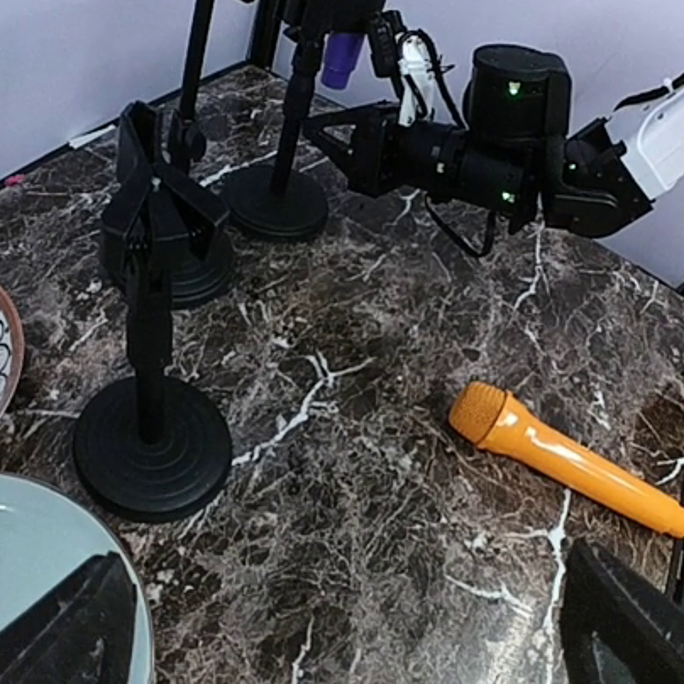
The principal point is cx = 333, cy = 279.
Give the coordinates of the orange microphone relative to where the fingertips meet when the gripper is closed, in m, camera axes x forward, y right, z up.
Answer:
(0.313, 0.111, -0.046)
